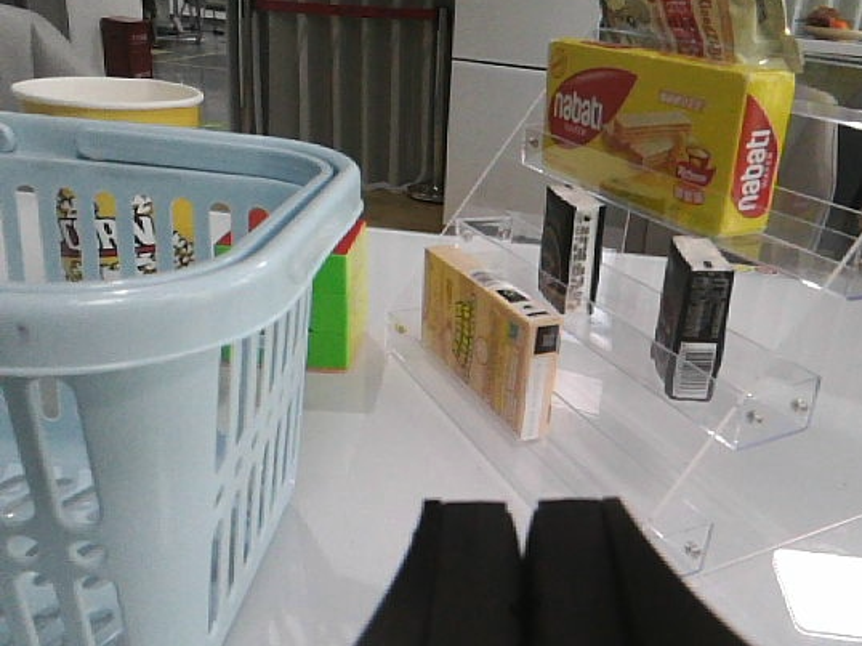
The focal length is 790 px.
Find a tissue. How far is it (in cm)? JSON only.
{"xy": [692, 321], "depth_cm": 39.5}
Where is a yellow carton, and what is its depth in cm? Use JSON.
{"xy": [489, 355], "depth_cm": 51.5}
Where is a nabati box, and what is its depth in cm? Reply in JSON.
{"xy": [665, 124], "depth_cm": 47.2}
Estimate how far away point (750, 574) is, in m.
0.412
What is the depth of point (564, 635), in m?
0.085
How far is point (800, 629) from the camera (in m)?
0.379
